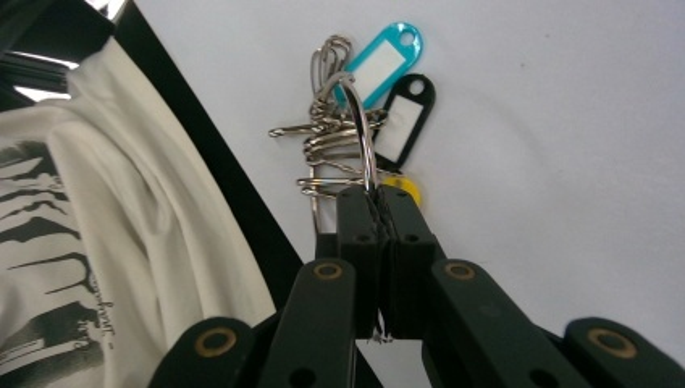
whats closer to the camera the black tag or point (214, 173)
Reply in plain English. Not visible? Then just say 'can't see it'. Closer: the black tag
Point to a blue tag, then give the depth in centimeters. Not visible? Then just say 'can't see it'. (382, 62), 16.3 cm
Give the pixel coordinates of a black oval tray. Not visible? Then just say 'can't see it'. can't see it
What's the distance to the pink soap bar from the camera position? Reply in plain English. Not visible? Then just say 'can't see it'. can't see it
